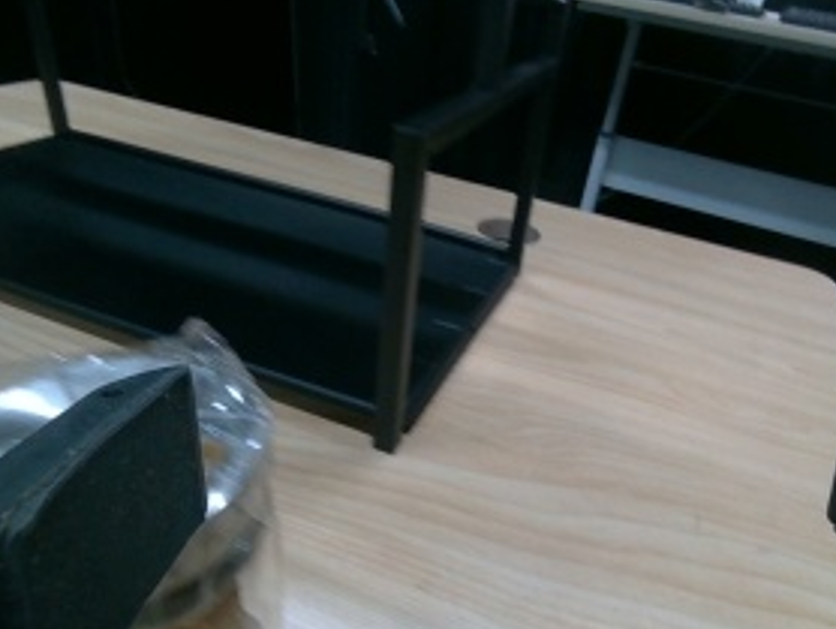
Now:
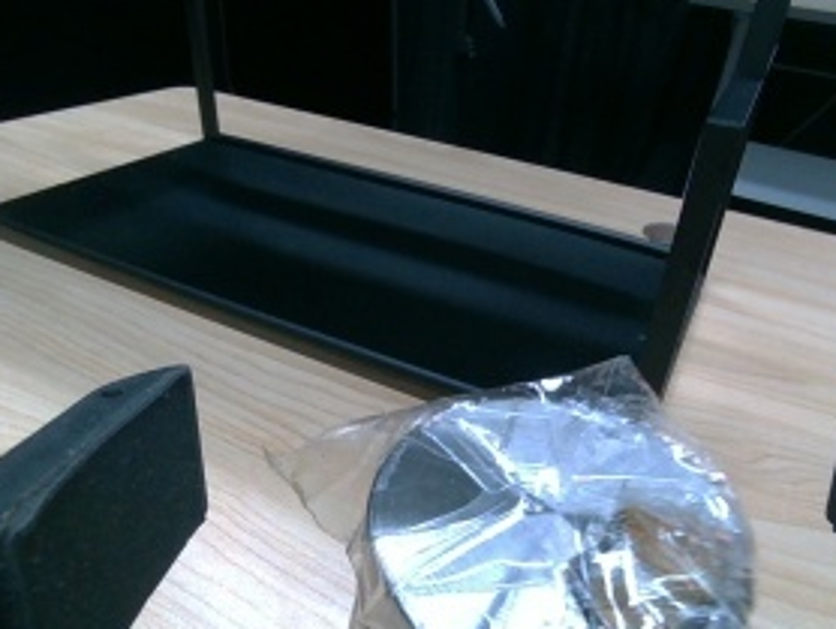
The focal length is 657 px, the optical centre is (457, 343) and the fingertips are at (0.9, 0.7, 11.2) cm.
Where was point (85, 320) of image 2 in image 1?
out of view
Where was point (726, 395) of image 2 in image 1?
[508, 373]
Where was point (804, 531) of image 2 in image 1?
[541, 486]
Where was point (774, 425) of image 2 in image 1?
[544, 398]
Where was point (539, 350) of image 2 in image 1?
[349, 340]
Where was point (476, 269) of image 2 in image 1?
[306, 263]
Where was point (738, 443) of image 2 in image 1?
[505, 414]
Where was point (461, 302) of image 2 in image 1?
[284, 294]
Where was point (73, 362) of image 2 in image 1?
out of view
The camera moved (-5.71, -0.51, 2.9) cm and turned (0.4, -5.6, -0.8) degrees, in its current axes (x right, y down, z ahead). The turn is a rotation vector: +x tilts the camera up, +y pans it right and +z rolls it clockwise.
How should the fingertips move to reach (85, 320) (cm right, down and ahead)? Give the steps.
Same point in image 1: out of view, so can't triangulate
Estimated depth ≈ 25.8 cm
Right of the camera = (x - centre x) · depth / focal length = (85 - 457) · 25.8 / 657 = -14.6 cm
Down from the camera = (y - centre y) · depth / focal length = (320 - 343) · 25.8 / 657 = -0.9 cm
From the fingertips = (right, down, depth) - fingertips = (-14.6, -0.9, 25.8) - (0.9, 0.7, 11.2) = (-15.5, -1.6, 14.6) cm
Would the fingertips close on that exact spot? no
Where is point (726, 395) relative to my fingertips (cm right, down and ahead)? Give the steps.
Same point in image 1: (508, 373)
Lens distortion: small
With the camera's turn undone = (508, 373) rotated by (-0.4, 5.6, 0.8) degrees = (573, 379)
Parallax in x = 573 - 726 = -153 px
Pixels from centre = 573 - 457 = 116 px
Depth = (focal length · move right - pixels from centre · move ahead) / parallax = (657 · (-5.71) - 116 · 2.9) / (-153) = (-3751.47 - 336.4) / (-153) = -4087.87 / (-153) = 26.7 cm
Right of the camera = (x - centre x) · depth / focal length = (726 - 457) · 26.7 / 657 = 10.9 cm
Down from the camera = (y - centre y) · depth / focal length = (395 - 343) · 26.7 / 657 = 2.1 cm
From the fingertips = (right, down, depth) - fingertips = (10.9, 2.1, 26.7) - (0.9, 0.7, 11.2) = (10.0, 1.4, 15.5) cm
Would the fingertips close on that exact spot? no
